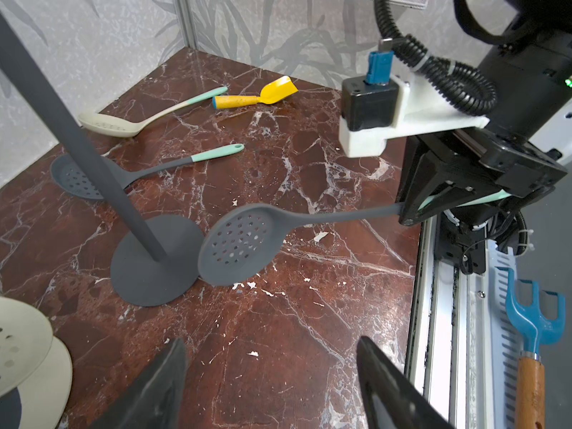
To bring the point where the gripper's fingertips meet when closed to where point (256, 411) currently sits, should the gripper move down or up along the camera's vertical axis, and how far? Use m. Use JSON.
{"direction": "down", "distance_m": 0.162}

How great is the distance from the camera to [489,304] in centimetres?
36.0

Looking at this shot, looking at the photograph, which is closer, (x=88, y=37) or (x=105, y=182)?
(x=105, y=182)

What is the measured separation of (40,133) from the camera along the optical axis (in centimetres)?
46.1

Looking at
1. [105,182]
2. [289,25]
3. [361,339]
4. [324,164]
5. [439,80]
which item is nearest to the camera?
[361,339]

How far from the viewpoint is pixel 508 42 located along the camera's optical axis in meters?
0.162

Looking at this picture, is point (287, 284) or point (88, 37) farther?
point (88, 37)

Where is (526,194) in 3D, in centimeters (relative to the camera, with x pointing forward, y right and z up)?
(17.9, 17.0, 1.3)

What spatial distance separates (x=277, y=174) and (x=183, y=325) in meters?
0.285

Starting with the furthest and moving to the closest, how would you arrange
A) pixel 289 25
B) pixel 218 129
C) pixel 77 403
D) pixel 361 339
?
pixel 289 25
pixel 218 129
pixel 77 403
pixel 361 339

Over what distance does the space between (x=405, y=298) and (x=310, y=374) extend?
0.169 meters

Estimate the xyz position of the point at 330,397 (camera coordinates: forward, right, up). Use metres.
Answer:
(0.290, 0.052, -0.203)

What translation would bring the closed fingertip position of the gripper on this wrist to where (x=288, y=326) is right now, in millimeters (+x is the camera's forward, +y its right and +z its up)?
(231, 7, -91)

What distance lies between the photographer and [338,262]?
381mm

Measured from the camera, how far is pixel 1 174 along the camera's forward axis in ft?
1.387

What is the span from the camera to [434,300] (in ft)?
1.193

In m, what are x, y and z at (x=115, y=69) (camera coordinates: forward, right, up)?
(0.560, -0.415, 0.329)

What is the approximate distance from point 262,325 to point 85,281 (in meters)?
0.264

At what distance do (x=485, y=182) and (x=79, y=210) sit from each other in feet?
1.791

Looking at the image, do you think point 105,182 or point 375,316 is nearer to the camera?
point 105,182

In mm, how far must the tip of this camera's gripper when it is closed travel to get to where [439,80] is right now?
173

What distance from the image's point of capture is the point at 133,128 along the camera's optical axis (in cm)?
49.1

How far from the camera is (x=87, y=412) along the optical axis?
26.2cm

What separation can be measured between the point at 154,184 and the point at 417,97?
1.397 feet

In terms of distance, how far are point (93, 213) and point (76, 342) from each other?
191mm

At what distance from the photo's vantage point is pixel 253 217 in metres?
0.243

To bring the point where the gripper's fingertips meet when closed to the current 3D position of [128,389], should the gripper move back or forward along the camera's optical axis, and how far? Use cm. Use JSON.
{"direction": "back", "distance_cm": 3.0}
